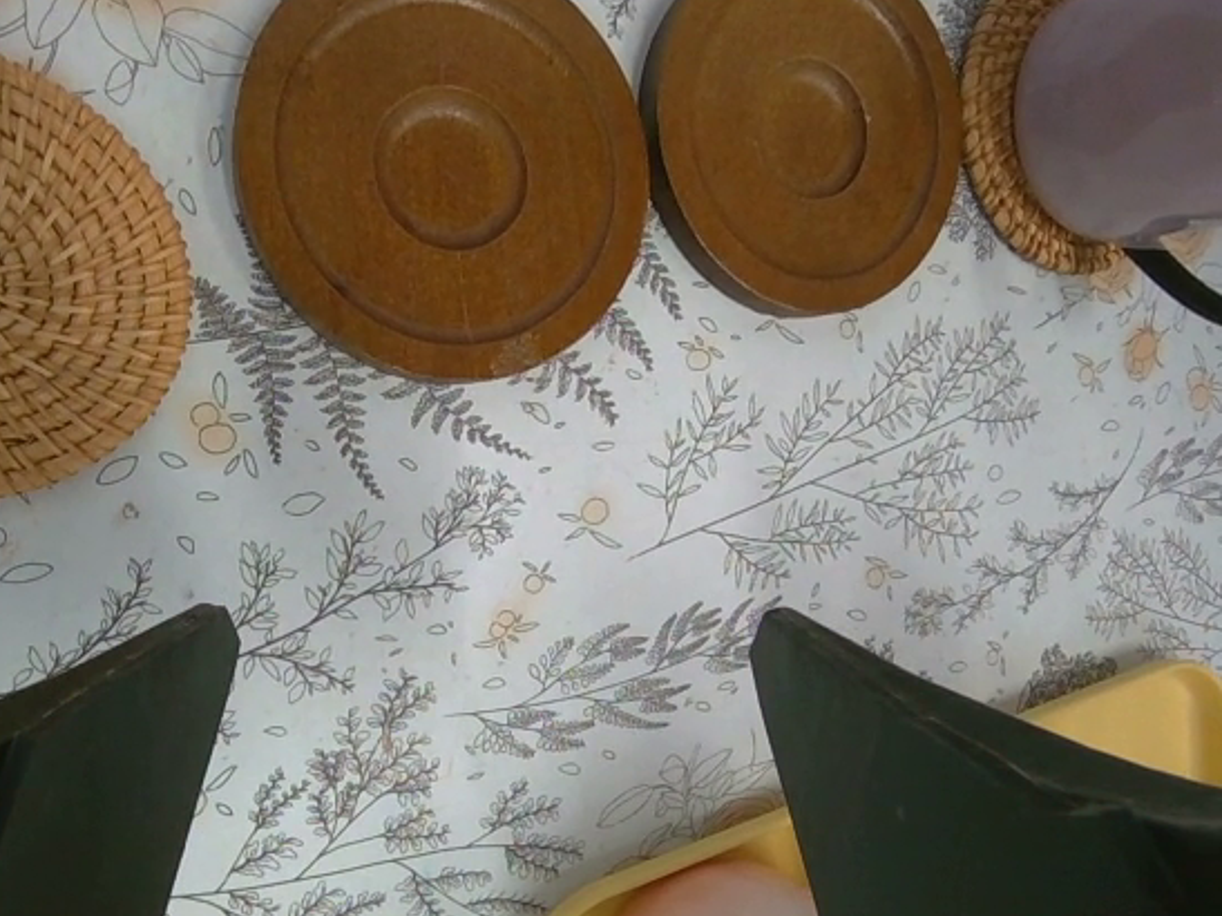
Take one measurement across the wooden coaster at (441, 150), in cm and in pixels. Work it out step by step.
Actual span ≈ 10.7 cm
Opposite edges: (237, 173), (646, 173)
Apparent span = 646 − 237 = 409 px
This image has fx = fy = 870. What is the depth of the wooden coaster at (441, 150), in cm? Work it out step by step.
Distance from the camera = focal length × actual span / apparent span = 870 × 10.7 / 409 = 22.8 cm
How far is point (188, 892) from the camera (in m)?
0.223
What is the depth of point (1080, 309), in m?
0.312
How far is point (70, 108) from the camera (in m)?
0.193
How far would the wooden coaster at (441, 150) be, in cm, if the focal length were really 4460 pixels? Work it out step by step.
Distance from the camera = focal length × actual span / apparent span = 4460 × 10.7 / 409 = 116.7 cm
